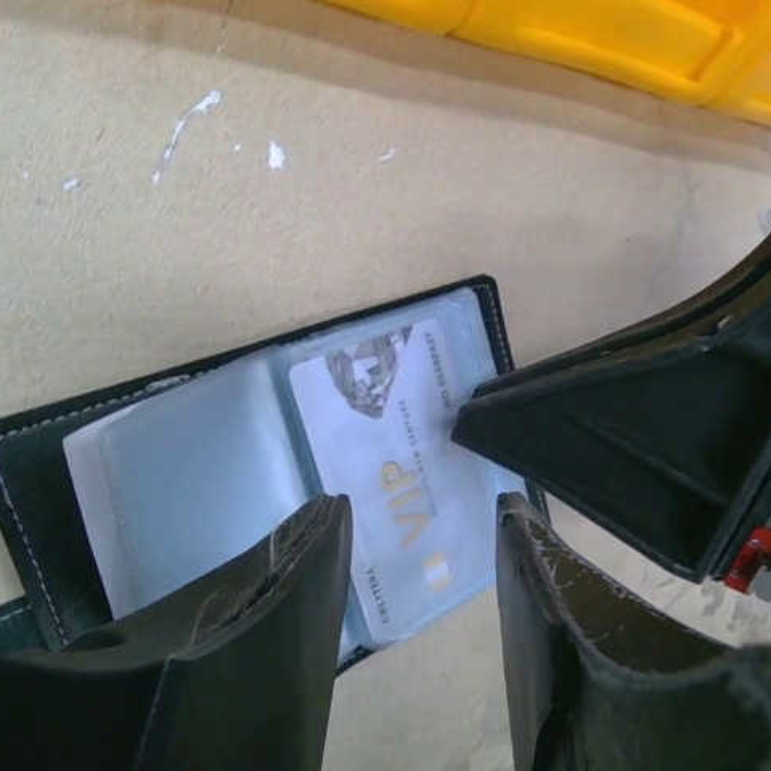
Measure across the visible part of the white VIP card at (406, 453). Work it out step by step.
Physical size: about 9.2 cm
Edge pixels: (369, 334), (454, 604)
Size in pixels = sqrt((454 - 369)^2 + (604 - 334)^2) = 283 px
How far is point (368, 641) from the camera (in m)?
0.209
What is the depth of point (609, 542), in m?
0.290
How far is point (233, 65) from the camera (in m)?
0.183
